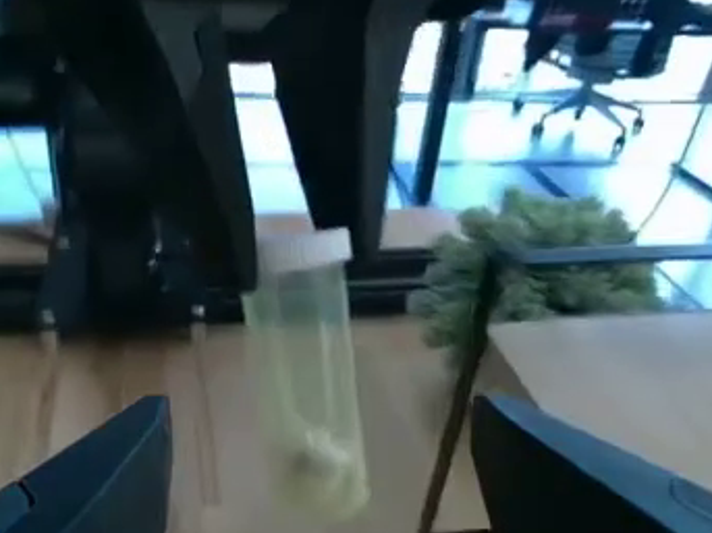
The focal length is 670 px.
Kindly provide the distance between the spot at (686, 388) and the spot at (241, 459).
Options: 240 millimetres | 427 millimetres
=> 240 millimetres
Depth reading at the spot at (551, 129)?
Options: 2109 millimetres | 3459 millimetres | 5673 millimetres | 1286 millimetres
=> 3459 millimetres
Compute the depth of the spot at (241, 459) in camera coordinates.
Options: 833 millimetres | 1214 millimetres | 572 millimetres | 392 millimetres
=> 392 millimetres
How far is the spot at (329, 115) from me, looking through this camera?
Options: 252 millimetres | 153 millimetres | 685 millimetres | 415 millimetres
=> 153 millimetres
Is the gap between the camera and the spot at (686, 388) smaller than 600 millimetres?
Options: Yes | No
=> Yes
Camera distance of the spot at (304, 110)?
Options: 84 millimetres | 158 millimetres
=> 158 millimetres
